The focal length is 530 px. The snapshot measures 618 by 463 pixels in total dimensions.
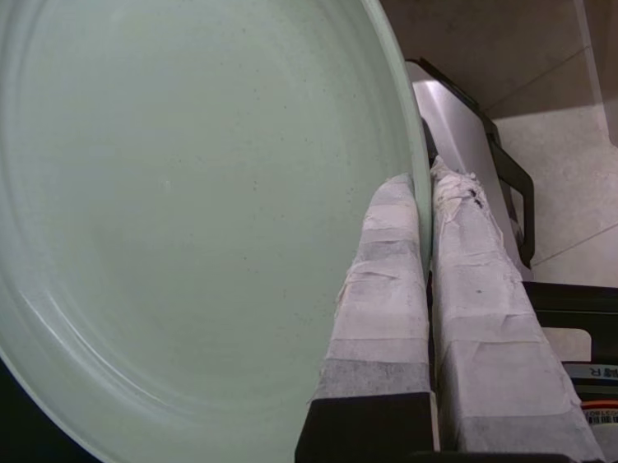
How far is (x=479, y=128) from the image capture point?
2.775 feet

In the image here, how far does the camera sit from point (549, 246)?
1.074 metres

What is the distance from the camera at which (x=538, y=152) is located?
1.034 metres

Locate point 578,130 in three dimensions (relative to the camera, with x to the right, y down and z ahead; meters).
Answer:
(0.534, -0.201, 0.989)

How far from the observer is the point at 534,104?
101.4cm

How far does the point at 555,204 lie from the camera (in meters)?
1.046

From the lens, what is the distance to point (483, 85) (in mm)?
1049

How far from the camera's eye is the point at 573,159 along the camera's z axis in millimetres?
1007

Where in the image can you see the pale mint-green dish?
[164, 189]

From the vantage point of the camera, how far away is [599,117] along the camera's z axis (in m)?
0.964
